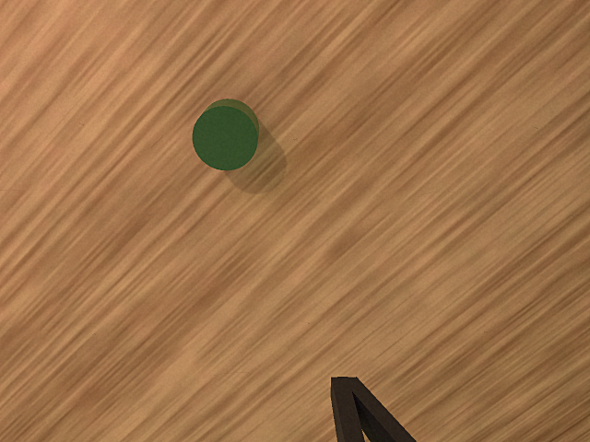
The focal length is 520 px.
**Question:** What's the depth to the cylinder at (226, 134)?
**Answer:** approx. 28.6 cm

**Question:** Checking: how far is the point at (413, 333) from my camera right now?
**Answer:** approx. 36.9 cm

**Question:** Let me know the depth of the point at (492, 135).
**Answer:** approx. 32.0 cm

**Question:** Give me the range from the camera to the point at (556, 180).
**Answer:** approx. 33.2 cm

